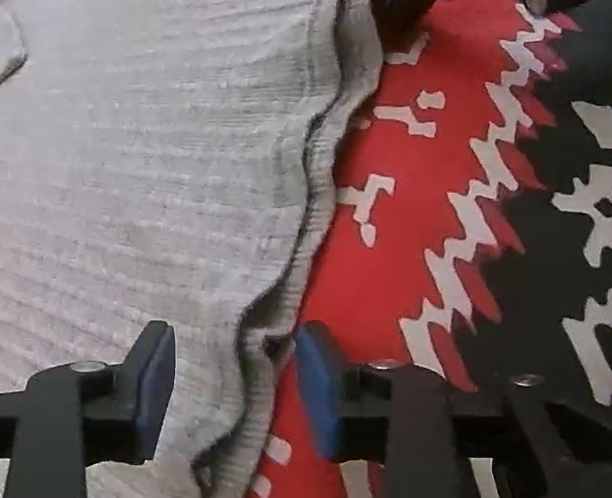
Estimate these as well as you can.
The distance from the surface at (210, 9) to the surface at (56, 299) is 14.6 centimetres.
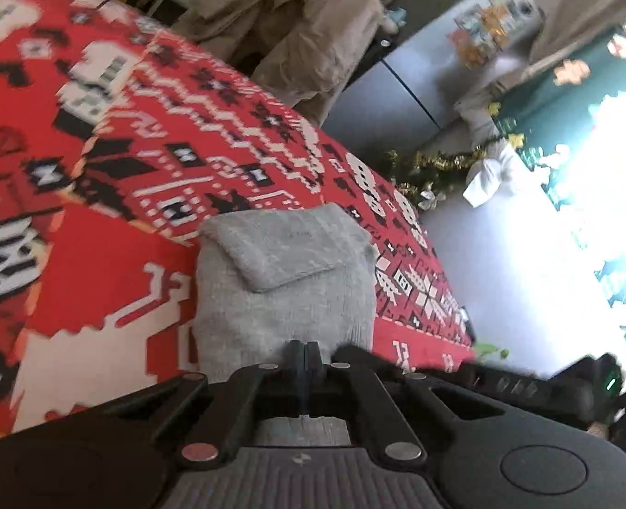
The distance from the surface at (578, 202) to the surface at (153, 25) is 119.7 centimetres.
